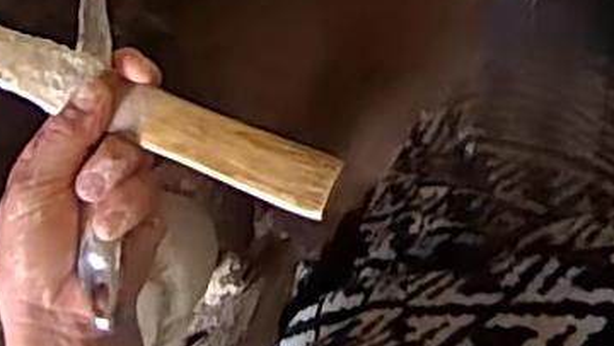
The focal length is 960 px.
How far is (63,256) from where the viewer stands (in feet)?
1.358

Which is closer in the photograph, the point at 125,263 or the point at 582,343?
the point at 582,343

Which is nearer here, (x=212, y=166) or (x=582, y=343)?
(x=582, y=343)

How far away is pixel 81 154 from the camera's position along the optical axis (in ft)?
1.373

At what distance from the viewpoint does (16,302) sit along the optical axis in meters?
0.414

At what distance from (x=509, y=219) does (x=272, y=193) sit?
12.4 centimetres

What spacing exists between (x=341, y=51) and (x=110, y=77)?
41.15 inches

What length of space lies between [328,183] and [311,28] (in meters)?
1.107

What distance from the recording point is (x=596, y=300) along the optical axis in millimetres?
288

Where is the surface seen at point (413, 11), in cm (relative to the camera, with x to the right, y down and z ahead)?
(15.3, -23.6, 142.1)

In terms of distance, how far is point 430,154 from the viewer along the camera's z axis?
55.3cm

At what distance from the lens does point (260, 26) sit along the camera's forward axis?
4.872 ft

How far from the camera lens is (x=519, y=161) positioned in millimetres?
475

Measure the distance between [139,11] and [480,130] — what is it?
42.43 inches

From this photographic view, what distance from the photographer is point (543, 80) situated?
533 millimetres

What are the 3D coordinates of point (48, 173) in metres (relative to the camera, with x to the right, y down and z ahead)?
(-0.113, 0.000, 0.413)

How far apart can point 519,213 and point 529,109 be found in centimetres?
8.0

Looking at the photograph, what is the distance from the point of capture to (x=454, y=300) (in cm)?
32.5

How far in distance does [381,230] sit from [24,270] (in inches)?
7.52

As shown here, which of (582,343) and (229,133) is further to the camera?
(229,133)

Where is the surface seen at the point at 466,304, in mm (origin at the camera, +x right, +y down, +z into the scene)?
(50, 42, 319)
